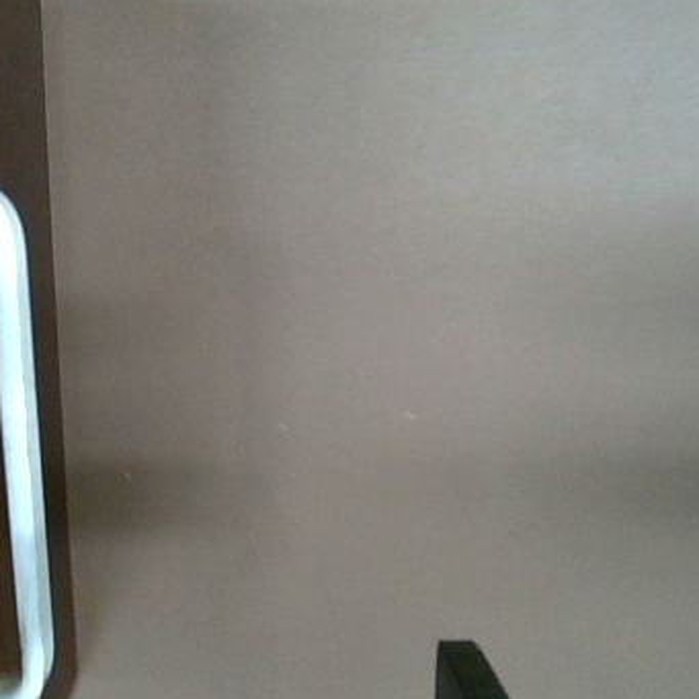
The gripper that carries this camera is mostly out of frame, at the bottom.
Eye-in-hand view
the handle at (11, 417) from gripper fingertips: 10 centimetres
